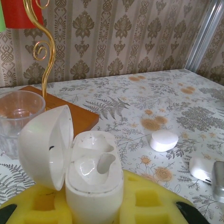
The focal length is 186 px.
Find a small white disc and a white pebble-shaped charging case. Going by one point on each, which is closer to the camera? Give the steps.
Small white disc: at (163, 140), depth ~ 35.1 cm
White pebble-shaped charging case: at (93, 182), depth ~ 6.1 cm
Depths: 6.1 < 35.1
Closer to the camera: white pebble-shaped charging case
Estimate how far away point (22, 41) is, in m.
0.472
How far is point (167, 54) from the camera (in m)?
0.764
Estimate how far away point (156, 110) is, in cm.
49.3
